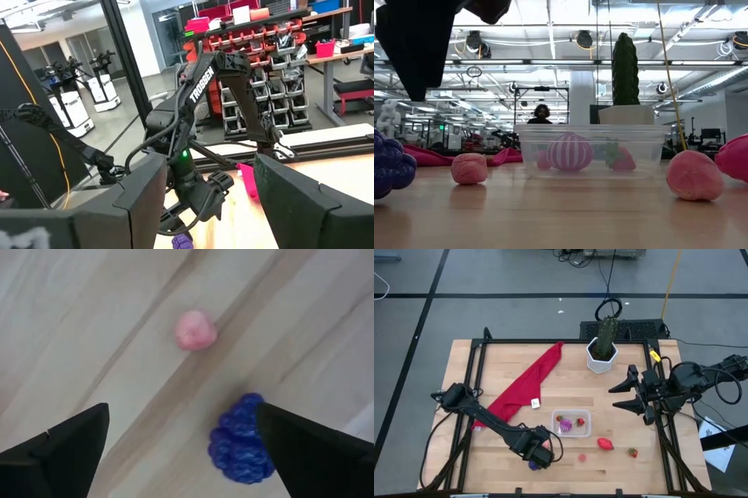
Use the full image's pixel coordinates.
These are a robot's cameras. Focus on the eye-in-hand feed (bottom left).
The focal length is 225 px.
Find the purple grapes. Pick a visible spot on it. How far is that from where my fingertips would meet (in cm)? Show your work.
Where the fingertips would meet: at (184, 414), depth: about 11.0 cm
Purple grapes: at (239, 441), depth: about 15.1 cm
Ahead = object depth - fingertip depth = 15.1 - 11.0 = 4.1 cm
Right of the fingertips: about 4.1 cm
Down from the fingertips: about 2.5 cm
Total distance = sqrt(ahead^2 + right^2 + down^2) = sqrt(4.1^2 + 4.1^2 + 2.5^2) = 6.3 cm
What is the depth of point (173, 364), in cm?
17.8
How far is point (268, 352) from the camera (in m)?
0.174
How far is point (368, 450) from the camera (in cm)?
6.2
